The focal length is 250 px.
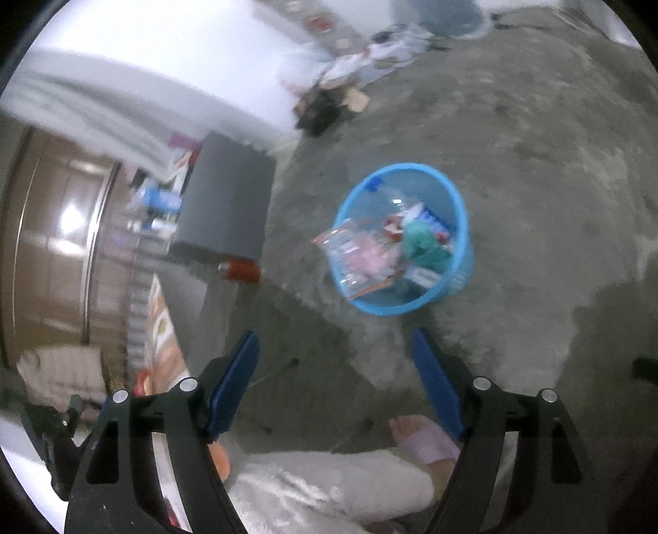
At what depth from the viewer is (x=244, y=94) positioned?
876mm

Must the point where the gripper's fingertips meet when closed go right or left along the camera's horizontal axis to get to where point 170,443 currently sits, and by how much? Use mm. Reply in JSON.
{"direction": "left", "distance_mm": 46}

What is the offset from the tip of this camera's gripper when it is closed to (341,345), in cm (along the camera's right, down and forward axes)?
(1.2, 16.9, 55.5)

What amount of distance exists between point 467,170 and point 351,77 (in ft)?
2.080

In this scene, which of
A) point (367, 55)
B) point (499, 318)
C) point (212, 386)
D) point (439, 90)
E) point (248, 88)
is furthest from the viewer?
point (248, 88)

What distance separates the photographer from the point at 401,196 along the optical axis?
1.402 ft

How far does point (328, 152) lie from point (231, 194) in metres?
0.452

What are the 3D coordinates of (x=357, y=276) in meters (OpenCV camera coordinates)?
(0.036, 0.008, 0.434)

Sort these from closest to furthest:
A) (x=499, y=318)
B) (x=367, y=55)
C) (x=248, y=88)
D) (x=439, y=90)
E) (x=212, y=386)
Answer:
(x=212, y=386) < (x=499, y=318) < (x=439, y=90) < (x=367, y=55) < (x=248, y=88)

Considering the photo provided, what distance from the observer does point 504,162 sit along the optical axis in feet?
1.425

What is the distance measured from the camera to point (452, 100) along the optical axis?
21.40 inches

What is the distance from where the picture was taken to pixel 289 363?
821mm

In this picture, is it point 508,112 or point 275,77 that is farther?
point 275,77

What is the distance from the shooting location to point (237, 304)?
116.7cm

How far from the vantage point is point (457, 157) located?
0.521 metres

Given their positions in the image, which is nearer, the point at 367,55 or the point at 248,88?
the point at 367,55

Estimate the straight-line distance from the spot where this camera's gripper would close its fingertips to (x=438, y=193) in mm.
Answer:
360

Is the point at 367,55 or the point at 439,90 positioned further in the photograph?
the point at 367,55

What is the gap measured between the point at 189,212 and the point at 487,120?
1.039 meters

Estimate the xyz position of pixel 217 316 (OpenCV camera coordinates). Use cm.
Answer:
(-67.4, 25.4, 131.7)

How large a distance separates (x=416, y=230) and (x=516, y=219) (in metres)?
0.230

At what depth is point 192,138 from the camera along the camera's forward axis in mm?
903

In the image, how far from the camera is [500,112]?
1.445ft

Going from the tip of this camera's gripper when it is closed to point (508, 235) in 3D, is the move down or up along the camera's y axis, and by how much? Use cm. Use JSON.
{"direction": "up", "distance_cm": 10.7}

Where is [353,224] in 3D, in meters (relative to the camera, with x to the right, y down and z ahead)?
(0.032, -0.086, 0.465)

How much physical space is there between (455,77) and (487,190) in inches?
16.51

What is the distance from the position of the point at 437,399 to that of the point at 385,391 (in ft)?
1.792
